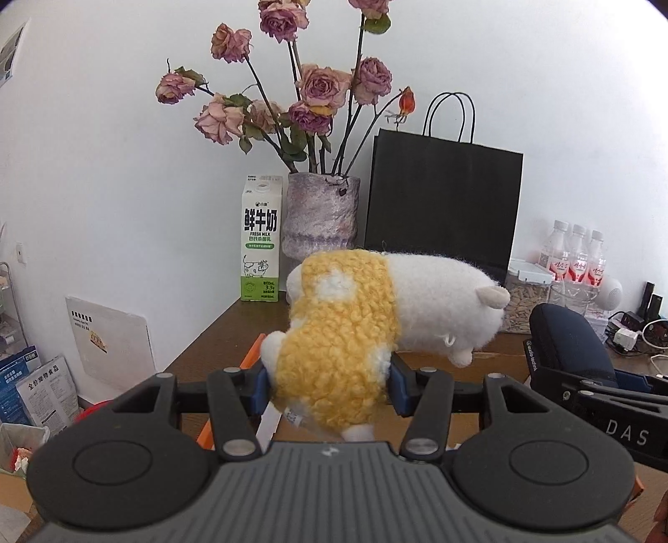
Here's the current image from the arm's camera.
Prompt: which one closer to camera, pixel <521, 486> or the plush located at <355, 330>?
Response: pixel <521, 486>

Prompt: In this picture, how far from the camera is the milk carton located at <262, 242> in cm? No need to be exact. Digits only.
Response: 55

Prompt: Who is nearer to the camera, pixel <440, 407> or pixel <516, 163>?
Response: pixel <440, 407>

Prompt: Relative to the camera, is pixel <140, 137> nearer than the pouch located at <568, 343>?
Response: no

Prompt: How much distance separates the camera from pixel <119, 297> in cm? No need to be exact. Digits only.
Response: 77

Prompt: From the camera, how far is pixel <120, 232> in cm? No need to be exact. Digits only.
Response: 70

Prompt: If I'm looking through this camera, how far away is pixel <342, 37> in cm? No need to be exact. Digits only.
Response: 50

